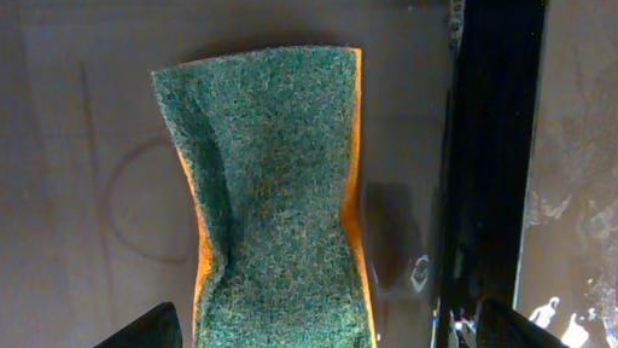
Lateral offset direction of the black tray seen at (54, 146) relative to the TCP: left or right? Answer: My answer: left.
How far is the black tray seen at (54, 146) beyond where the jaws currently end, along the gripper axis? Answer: Something like 0.044 m.
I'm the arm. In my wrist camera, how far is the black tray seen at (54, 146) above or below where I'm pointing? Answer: Move 0.029 m up.
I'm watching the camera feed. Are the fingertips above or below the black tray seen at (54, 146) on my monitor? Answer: In the frame, the fingertips are below the black tray seen at (54, 146).
